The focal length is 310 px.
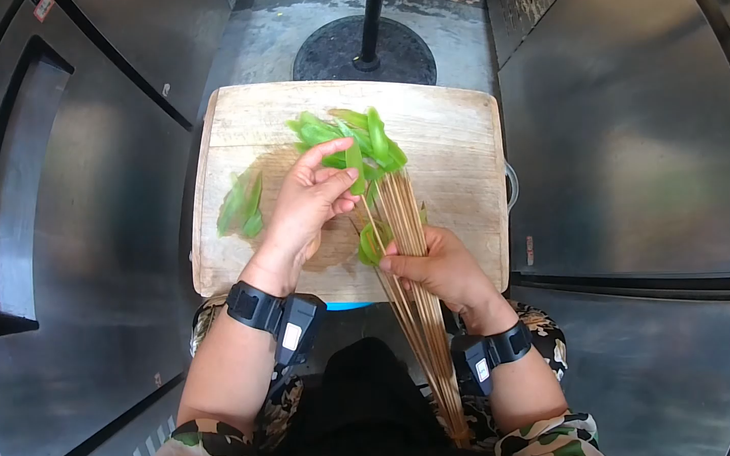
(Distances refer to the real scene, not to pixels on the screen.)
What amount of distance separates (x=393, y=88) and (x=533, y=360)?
1.408 ft

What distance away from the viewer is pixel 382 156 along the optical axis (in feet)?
1.431

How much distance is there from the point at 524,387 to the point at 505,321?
3.15 inches

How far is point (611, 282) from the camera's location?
0.358 metres

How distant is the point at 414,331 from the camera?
0.335 m

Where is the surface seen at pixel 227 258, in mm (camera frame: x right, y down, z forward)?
(-201, 45, 425)

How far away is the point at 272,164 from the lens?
17.31 inches

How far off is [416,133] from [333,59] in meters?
0.512

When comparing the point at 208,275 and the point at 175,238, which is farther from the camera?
the point at 175,238

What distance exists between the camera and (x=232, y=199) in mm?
435

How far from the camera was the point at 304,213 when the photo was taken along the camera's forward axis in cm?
28.6

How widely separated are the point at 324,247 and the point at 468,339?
9.42 inches

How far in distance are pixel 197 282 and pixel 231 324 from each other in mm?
212

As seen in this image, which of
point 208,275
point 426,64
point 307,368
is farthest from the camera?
point 426,64

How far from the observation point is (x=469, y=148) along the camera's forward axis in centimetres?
46.1

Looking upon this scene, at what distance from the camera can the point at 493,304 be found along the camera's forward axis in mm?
280

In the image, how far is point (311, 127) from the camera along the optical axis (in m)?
0.427

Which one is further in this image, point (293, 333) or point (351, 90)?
point (351, 90)

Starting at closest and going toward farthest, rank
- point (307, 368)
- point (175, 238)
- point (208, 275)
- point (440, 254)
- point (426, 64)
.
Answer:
point (440, 254), point (208, 275), point (175, 238), point (307, 368), point (426, 64)

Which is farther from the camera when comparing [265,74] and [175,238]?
[265,74]

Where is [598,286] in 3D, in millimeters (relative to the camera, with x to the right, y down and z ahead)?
(364, 96, 388)

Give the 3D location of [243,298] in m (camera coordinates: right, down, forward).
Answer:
(-0.112, 0.064, 0.265)

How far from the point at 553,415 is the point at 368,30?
837 millimetres
